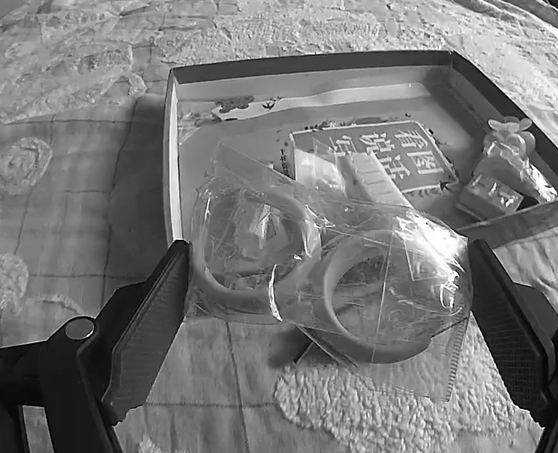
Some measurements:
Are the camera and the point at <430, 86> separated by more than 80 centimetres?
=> Nope
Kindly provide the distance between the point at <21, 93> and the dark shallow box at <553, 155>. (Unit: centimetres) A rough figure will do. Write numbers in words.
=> Fifty-five centimetres
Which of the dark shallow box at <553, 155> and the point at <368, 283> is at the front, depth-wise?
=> The point at <368, 283>
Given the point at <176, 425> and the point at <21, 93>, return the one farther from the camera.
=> The point at <21, 93>
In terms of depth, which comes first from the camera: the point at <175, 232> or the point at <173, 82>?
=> The point at <175, 232>
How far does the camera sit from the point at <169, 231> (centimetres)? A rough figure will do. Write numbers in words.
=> Twenty-three centimetres
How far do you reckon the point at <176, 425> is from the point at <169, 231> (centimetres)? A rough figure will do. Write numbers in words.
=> Eleven centimetres
